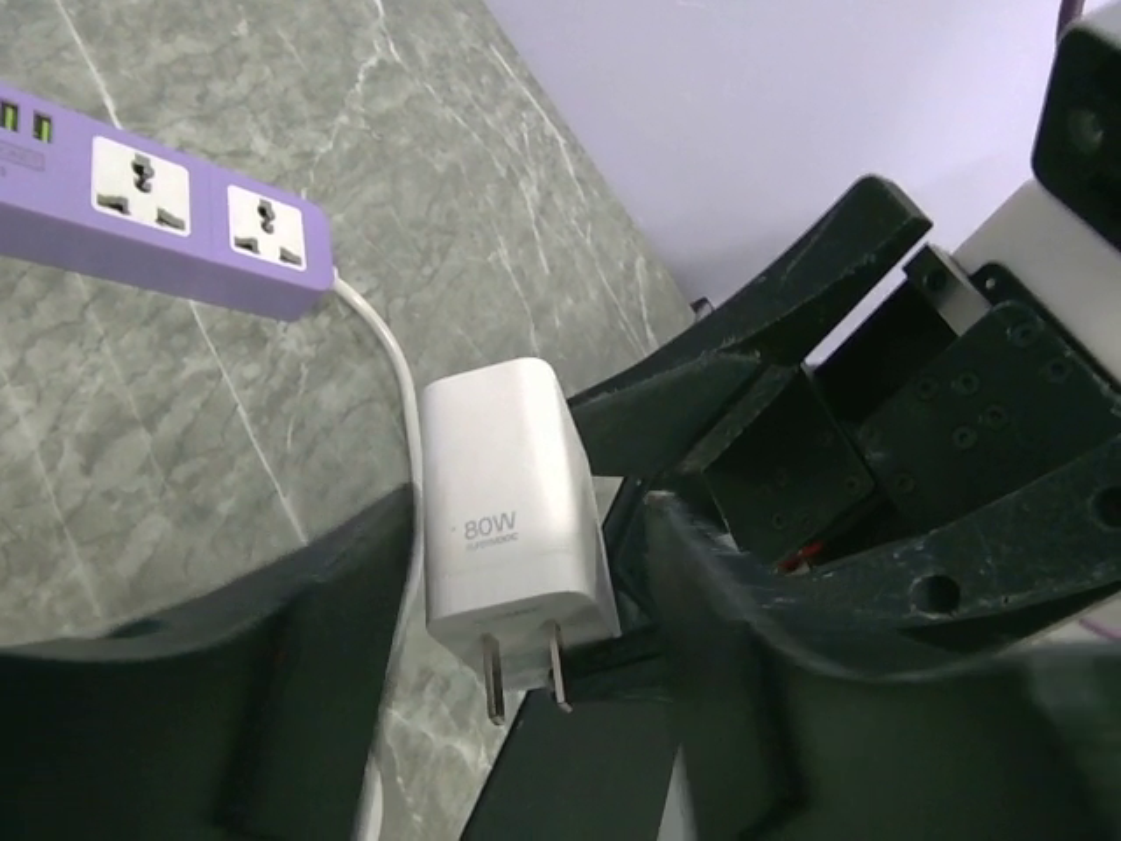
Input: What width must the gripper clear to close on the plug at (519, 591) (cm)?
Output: 3.4 centimeters.
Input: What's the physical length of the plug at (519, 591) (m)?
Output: 0.070 meters.
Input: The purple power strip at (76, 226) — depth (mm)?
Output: 238 millimeters.
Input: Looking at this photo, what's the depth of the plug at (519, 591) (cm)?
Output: 12.1 centimeters.
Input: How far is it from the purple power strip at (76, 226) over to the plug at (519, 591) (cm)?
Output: 22.3 centimeters.
